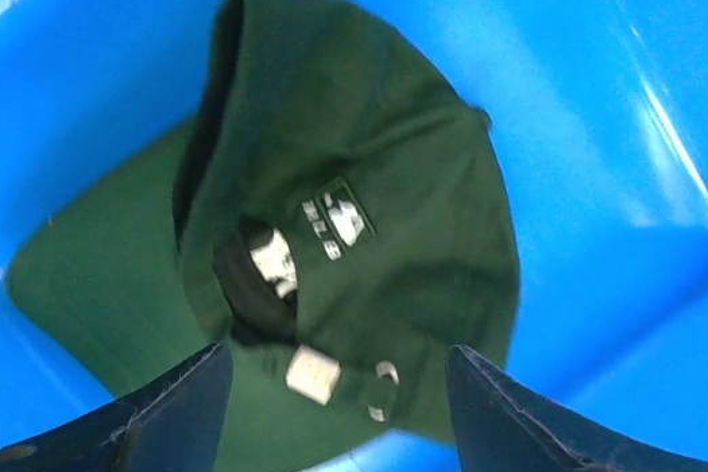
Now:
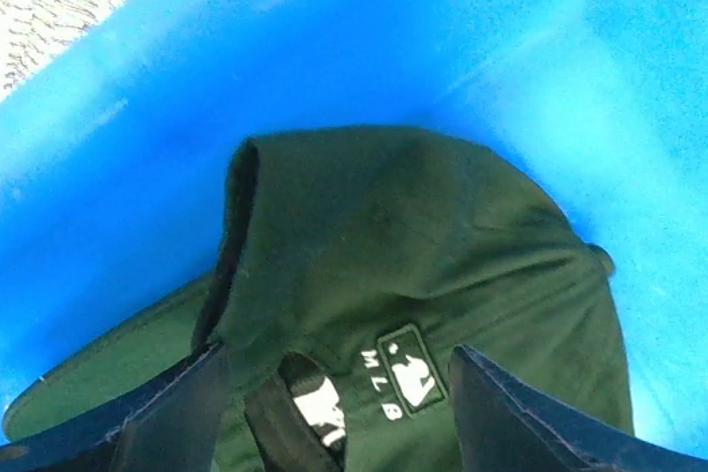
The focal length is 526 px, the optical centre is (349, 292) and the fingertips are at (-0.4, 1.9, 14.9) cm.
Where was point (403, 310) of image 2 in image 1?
[333, 167]
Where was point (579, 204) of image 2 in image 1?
[461, 80]
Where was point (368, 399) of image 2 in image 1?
[312, 245]
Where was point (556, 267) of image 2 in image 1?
[448, 125]
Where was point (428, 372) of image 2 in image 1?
[357, 214]
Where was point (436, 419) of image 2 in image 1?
[368, 257]
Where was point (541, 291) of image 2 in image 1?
[438, 145]
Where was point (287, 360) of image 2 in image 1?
[244, 220]
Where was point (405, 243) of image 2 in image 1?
[335, 109]
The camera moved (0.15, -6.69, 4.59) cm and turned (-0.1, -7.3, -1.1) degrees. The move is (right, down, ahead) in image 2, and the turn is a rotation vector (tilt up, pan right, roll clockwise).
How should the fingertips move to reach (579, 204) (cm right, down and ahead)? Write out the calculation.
In image 1: (461, 80)
Lens distortion: small
Corrected for the turn = (461, 80) rotated by (0.1, 7.3, 1.1) degrees = (538, 74)
Parallax in y = 74 - 204 = -130 px
Pixels from centre = 74 - 292 = -218 px
Depth = (focal length * move down - pixels from centre * move ahead) / parallax = (526 * (-6.69) - (-218) * 4.59) / (-130) = (-3518.94 - (-1000.62)) / (-130) = -2518.32 / (-130) = 19.4 cm
Right of the camera = (x - centre x) * depth / focal length = (579 - 349) * 19.4 / 526 = 8.5 cm
Down from the camera = (y - centre y) * depth / focal length = (204 - 292) * 19.4 / 526 = -3.2 cm
From the fingertips = (right, down, depth) - fingertips = (8.5, -3.2, 19.4) - (-0.4, 1.9, 14.9) = (8.9, -5.1, 4.5) cm
If I closed now, would that point be between the fingertips? no
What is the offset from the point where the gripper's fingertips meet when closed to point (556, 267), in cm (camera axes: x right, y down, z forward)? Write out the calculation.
In image 1: (448, 125)
Lens distortion: small
Corrected for the turn = (448, 125) rotated by (0.1, 7.3, 1.1) degrees = (523, 121)
Parallax in y = 121 - 267 = -146 px
Pixels from centre = 121 - 292 = -171 px
Depth = (focal length * move down - pixels from centre * move ahead) / parallax = (526 * (-6.69) - (-171) * 4.59) / (-146) = (-3518.94 - (-784.89)) / (-146) = -2734.05 / (-146) = 18.7 cm
Right of the camera = (x - centre x) * depth / focal length = (556 - 349) * 18.7 / 526 = 7.4 cm
Down from the camera = (y - centre y) * depth / focal length = (267 - 292) * 18.7 / 526 = -0.9 cm
From the fingertips = (right, down, depth) - fingertips = (7.4, -0.9, 18.7) - (-0.4, 1.9, 14.9) = (7.8, -2.8, 3.8) cm
If I closed now, would that point be between the fingertips? no
